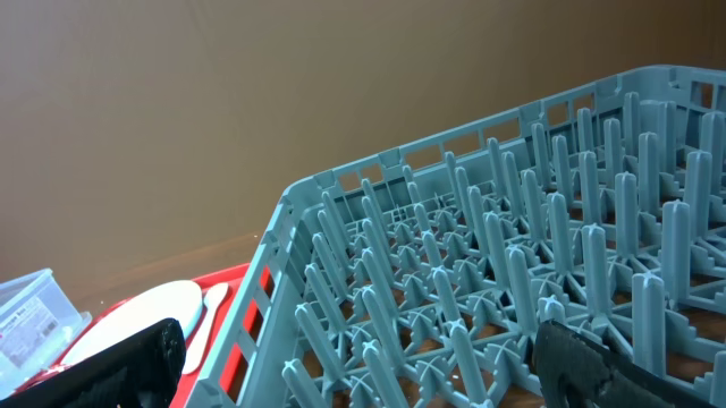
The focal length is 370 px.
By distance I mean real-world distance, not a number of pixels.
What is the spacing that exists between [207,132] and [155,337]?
0.577 meters

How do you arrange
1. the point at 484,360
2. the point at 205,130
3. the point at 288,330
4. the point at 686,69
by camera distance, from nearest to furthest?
the point at 484,360, the point at 288,330, the point at 686,69, the point at 205,130

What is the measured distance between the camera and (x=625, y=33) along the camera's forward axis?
20.76 inches

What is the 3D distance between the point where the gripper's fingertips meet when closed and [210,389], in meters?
0.188

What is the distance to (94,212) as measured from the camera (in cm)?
66.9

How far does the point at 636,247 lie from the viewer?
0.317 m

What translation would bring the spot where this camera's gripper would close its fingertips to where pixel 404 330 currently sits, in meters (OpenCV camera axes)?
(0.041, 0.081, 0.241)

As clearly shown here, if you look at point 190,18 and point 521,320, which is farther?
point 190,18

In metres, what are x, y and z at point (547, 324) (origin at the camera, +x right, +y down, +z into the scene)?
(0.047, 0.030, 0.091)

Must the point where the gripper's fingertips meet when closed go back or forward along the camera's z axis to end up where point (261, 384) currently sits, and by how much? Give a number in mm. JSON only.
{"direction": "forward", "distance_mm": 186}

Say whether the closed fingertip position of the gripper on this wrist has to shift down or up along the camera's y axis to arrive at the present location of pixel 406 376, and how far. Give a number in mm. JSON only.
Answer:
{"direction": "down", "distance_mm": 105}

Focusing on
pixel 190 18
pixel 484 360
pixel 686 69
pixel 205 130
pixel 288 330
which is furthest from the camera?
pixel 205 130

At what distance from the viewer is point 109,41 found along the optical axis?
0.545 meters

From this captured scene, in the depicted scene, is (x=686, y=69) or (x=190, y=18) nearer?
(x=686, y=69)

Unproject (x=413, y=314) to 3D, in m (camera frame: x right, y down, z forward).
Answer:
(0.048, 0.100, 0.328)

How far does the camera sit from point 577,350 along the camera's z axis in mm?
77

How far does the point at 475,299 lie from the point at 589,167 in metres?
0.164

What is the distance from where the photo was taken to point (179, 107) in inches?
23.03

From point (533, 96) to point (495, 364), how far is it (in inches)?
17.88

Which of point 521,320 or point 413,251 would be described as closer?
point 521,320

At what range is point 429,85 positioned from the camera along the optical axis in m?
0.565

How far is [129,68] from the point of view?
56.1 centimetres

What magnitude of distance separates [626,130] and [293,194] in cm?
43.3

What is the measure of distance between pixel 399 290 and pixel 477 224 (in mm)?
112

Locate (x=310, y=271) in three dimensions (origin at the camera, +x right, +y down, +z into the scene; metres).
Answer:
(-0.043, 0.059, 0.319)

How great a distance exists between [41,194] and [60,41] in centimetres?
28.0

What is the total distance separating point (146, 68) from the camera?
0.561 metres
